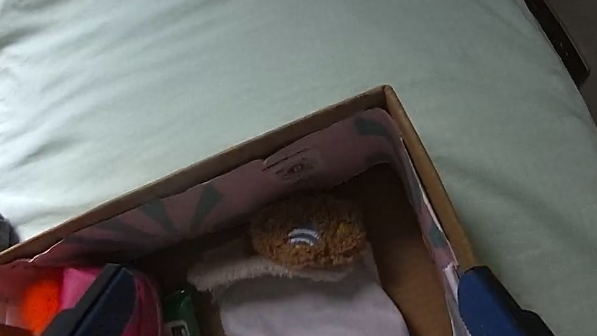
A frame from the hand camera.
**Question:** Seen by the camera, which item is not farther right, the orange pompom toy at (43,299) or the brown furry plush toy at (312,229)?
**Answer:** The orange pompom toy

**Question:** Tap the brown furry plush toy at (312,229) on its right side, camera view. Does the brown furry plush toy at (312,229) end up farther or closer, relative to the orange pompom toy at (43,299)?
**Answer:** Closer

